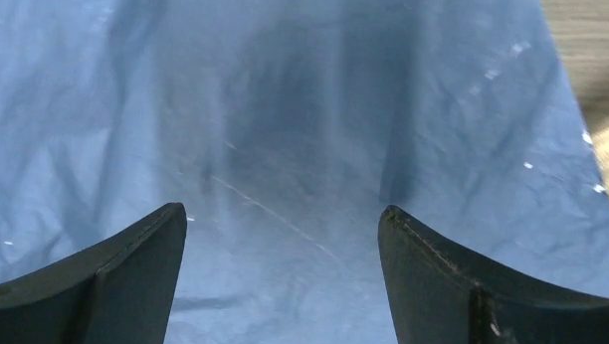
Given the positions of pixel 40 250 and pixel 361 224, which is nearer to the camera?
pixel 361 224

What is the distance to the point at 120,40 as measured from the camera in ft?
0.532

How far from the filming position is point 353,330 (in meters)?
0.199

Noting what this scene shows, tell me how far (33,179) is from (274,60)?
0.403 ft

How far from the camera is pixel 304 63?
0.159 m

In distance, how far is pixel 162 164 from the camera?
0.179 meters

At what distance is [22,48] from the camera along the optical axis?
167 millimetres

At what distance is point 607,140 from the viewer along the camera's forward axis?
138mm

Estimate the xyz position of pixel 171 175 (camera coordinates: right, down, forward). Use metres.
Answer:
(-0.056, 0.001, 0.180)

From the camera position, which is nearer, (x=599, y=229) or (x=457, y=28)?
(x=457, y=28)

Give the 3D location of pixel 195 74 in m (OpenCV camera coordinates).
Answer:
(-0.042, -0.038, 0.164)

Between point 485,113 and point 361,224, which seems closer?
point 485,113

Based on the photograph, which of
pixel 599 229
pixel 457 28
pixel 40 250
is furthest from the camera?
pixel 40 250

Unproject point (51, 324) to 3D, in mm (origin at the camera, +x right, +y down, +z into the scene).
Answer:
(-39, 24, 65)

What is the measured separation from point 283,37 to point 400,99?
0.049 meters

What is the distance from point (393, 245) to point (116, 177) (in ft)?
0.399

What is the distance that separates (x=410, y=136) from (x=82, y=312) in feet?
0.414

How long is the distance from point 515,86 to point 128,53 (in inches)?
5.70

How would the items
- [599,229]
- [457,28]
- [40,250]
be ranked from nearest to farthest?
[457,28] → [599,229] → [40,250]

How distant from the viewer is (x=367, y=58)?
0.156 meters

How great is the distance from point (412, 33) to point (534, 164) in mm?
68

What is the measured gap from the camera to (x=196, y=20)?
0.157 meters

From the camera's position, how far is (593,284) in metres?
0.179
